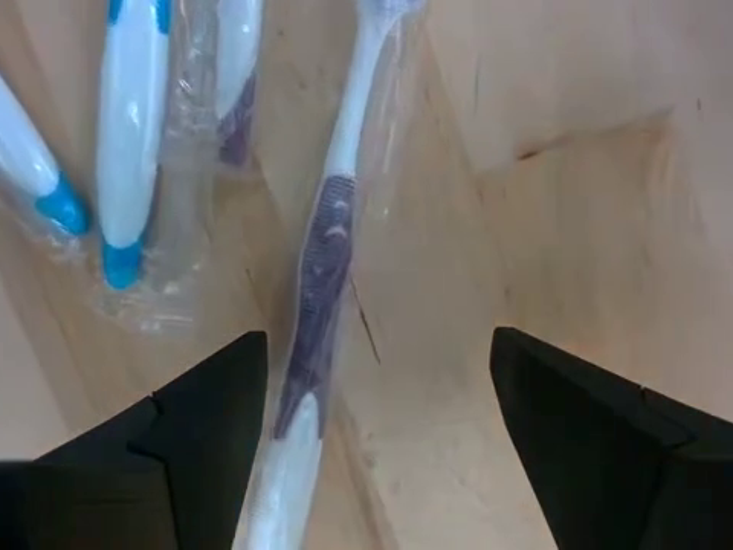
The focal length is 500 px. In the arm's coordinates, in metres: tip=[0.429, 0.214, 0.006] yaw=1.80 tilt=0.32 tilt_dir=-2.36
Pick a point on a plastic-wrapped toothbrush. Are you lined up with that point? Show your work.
Plastic-wrapped toothbrush: pixel (292, 456)
Going straight down, the gripper lands at: (394, 346)
Error right in the image ≈ -0.024 m
Error up in the image ≈ -0.027 m
Image right, in the arm's axes = (cos(yaw), sin(yaw)) = (cos(1.80), sin(1.80)) = (-0.227, 0.974)
Image up, in the arm's axes = (-sin(yaw), cos(yaw)) = (-0.974, -0.227)
Move = error right * image right + error up * image up = -0.024 * (-0.227, 0.974) + (-0.027) * (-0.974, -0.227) = (0.032, -0.017) m
Goal = tip + move = (0.429, 0.214) + (0.032, -0.017) = (0.461, 0.197) m
Distance to move = sqrt(0.032^2 + (-0.017)^2) = 0.036 m
Lined up (within 0.02 m)? 0.036 >= 0.02, so no
